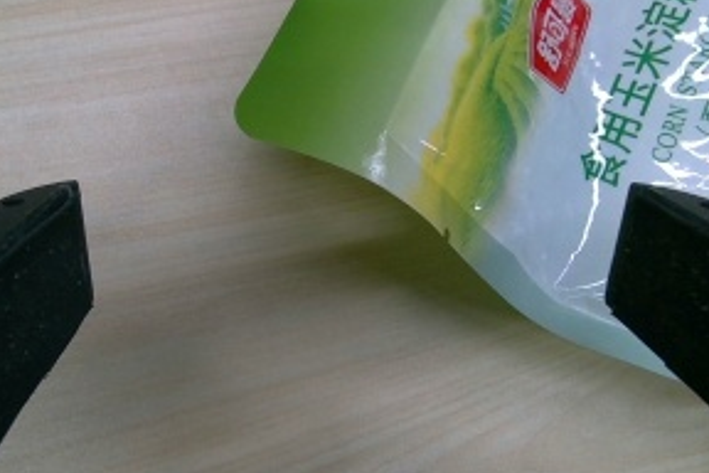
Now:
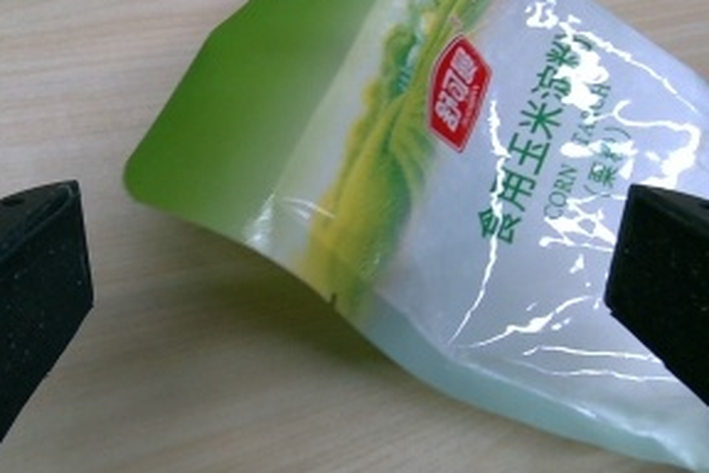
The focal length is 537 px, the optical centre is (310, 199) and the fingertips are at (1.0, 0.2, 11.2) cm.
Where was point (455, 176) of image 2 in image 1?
[557, 116]
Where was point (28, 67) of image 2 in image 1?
[127, 19]
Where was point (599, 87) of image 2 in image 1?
out of view
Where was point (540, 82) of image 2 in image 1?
[646, 19]
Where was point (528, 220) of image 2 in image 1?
[634, 162]
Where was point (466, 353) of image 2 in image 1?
[571, 296]
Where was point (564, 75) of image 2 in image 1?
[674, 10]
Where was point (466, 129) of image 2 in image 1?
[567, 69]
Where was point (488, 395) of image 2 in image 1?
[595, 338]
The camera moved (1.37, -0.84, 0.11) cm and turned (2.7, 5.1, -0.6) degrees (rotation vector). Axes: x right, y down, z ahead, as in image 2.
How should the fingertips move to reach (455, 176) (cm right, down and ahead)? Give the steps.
Same point in image 1: (557, 116)
Lens distortion: small
Corrected for the turn = (557, 116) rotated by (-2.7, -5.1, 0.6) degrees = (501, 146)
Parallax in x = 501 − 455 = 46 px
Pixels from centre = 501 − 310 = 191 px
Depth = (focal length × move right − pixels from centre × move ahead) ÷ parallax = (537 × 1.37 − 191 × 0.11) ÷ 46 = (735.69 − 21.01) ÷ 46 = 714.68 ÷ 46 = 15.5 cm
Right of the camera = (x − centre x) × depth ÷ focal length = (455 − 310) × 15.5 ÷ 537 = 4.2 cm
Down from the camera = (y − centre y) × depth ÷ focal length = (176 − 199) × 15.5 ÷ 537 = -0.7 cm
Offset = (right, down, depth) − fingertips = (4.2, -0.7, 15.5) − (1.0, 0.2, 11.2) = (3.2, -0.9, 4.3) cm
If I closed now, would that point be between the fingertips? no
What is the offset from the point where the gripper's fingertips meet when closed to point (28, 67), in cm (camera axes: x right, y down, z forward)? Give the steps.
Same point in image 1: (127, 19)
Lens distortion: small
Corrected for the turn = (127, 19) rotated by (-2.7, -5.1, 0.6) degrees = (77, 39)
Parallax in x = 77 − 28 = 49 px
Pixels from centre = 77 − 310 = -233 px
Depth = (focal length × move right − pixels from centre × move ahead) ÷ parallax = (537 × 1.37 − (-233) × 0.11) ÷ 49 = (735.69 − (-25.63)) ÷ 49 = 761.32 ÷ 49 = 15.5 cm
Right of the camera = (x − centre x) × depth ÷ focal length = (28 − 310) × 15.5 ÷ 537 = -8.1 cm
Down from the camera = (y − centre y) × depth ÷ focal length = (67 − 199) × 15.5 ÷ 537 = -3.8 cm
Offset = (right, down, depth) − fingertips = (-8.1, -3.8, 15.5) − (1.0, 0.2, 11.2) = (-9.1, -4.0, 4.3) cm
If I closed now, would that point be between the fingertips? no
